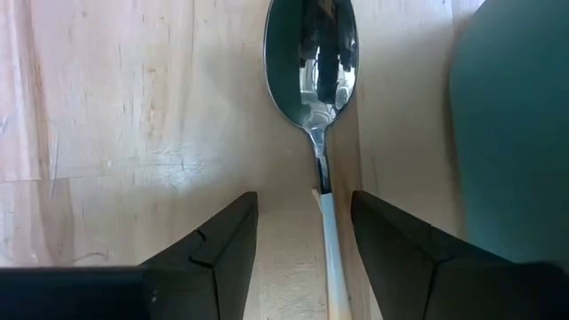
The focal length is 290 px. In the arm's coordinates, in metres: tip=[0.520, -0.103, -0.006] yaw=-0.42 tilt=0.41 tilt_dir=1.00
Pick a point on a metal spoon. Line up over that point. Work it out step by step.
Metal spoon: at (313, 66)
Spot straight below the gripper: (311, 207)
Offset right in the picture ≈ -0.002 m
Offset up in the picture ≈ 0.048 m
Picture right, in the arm's axes = (cos(yaw), sin(yaw)) = (cos(-0.42), sin(-0.42)) = (0.913, -0.408)
Picture up, in the arm's axes = (-sin(yaw), cos(yaw)) = (0.408, 0.913)
Move = offset right * picture right + offset up * picture up = -0.002 * (0.913, -0.408) + 0.048 * (0.408, 0.913) = (0.018, 0.045) m
Target = tip + move = (0.520, -0.103) + (0.018, 0.045) = (0.538, -0.058) m
Distance to move = sqrt(0.018^2 + 0.045^2) = 0.048 m
Lined up before the move (within 0.02 m)? 0.048 >= 0.02, so no
